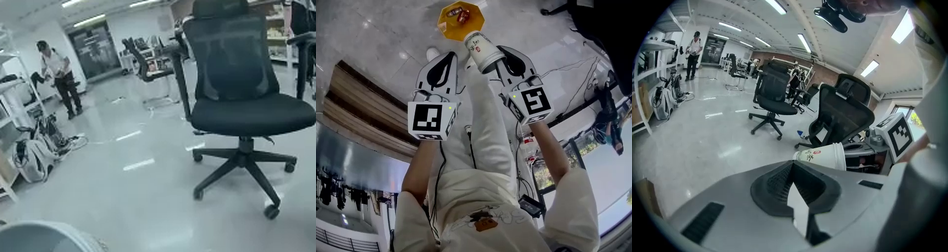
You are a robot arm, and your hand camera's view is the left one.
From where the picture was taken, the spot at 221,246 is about 0.69 m away.
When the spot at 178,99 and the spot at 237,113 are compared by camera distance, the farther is the spot at 178,99.
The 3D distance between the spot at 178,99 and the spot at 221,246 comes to 2.27 m.
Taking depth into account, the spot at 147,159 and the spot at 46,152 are 1.03 m apart.
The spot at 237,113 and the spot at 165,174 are 0.66 m apart.
